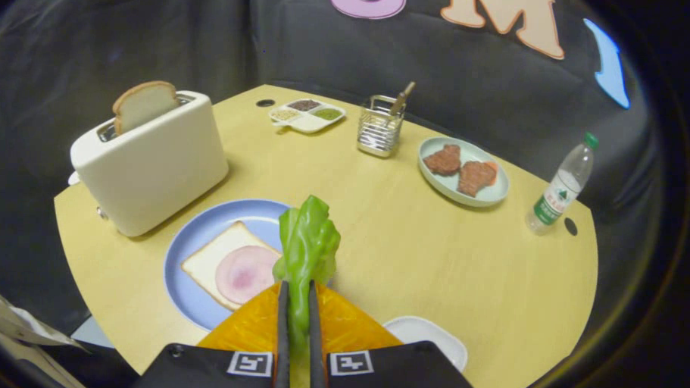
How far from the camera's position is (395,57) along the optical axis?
2.057 ft

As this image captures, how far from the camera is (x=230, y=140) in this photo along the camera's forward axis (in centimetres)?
50.8

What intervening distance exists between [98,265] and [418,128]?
0.771 m

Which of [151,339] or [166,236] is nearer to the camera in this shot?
[151,339]

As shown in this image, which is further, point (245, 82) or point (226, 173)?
point (245, 82)

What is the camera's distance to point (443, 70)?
582 mm

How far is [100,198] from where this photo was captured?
0.655 ft

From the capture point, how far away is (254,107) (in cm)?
63.5

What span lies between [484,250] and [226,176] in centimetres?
47.2

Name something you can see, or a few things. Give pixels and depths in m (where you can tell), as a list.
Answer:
- water bottle [561,195]
- orange tray [255,328]: 0.087 m
- white toaster [153,170]: 0.258 m
- divided condiment dish [308,114]: 0.581 m
- leafy greens [308,242]: 0.153 m
- metal utensil holder [382,126]: 0.443 m

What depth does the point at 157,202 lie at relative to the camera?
0.284 meters

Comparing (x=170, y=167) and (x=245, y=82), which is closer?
(x=170, y=167)

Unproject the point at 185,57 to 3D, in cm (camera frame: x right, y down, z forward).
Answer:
(-51.7, -54.2, 58.8)

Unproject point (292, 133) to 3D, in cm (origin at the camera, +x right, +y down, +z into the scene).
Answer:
(-11.6, -15.8, 54.1)

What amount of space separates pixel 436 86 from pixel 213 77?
769 millimetres

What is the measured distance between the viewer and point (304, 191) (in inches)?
16.24

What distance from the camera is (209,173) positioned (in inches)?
14.06

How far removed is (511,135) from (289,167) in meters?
0.629
